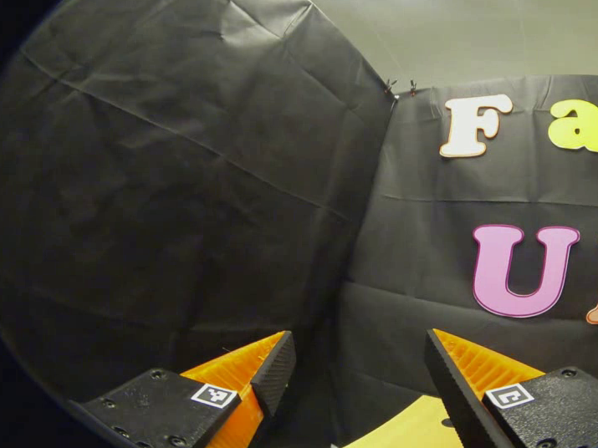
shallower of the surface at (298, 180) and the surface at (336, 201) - The surface at (298, 180).
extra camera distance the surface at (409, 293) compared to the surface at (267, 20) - 190mm.
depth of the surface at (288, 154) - 609mm.
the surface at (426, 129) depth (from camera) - 796mm.
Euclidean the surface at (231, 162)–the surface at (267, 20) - 440mm.
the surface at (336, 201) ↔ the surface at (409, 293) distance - 365mm.
